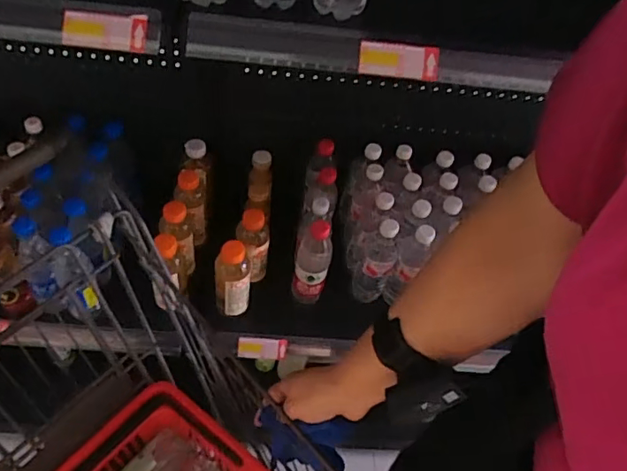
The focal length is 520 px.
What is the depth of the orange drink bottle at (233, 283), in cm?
95.9
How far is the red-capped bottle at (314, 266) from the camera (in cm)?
100.5
